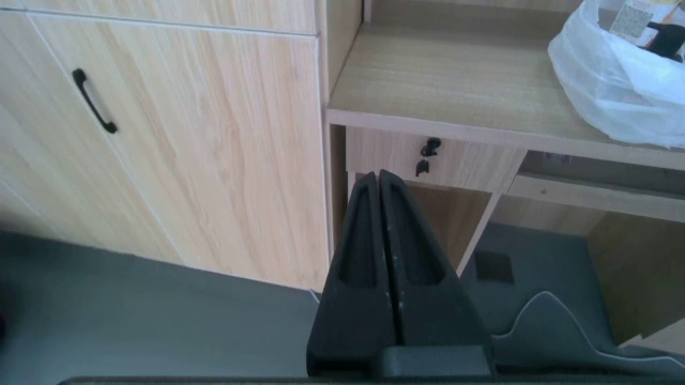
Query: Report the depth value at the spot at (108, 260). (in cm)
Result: In this image, the depth of the spot at (108, 260) is roughly 98.9 cm.
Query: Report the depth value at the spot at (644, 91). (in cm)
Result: In this image, the depth of the spot at (644, 91) is roughly 39.1 cm.
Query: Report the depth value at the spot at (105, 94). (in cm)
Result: In this image, the depth of the spot at (105, 94) is roughly 53.6 cm.
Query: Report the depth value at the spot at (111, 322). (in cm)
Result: In this image, the depth of the spot at (111, 322) is roughly 88.8 cm.
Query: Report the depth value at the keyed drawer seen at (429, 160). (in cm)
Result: In this image, the depth of the keyed drawer seen at (429, 160) is roughly 52.9 cm.
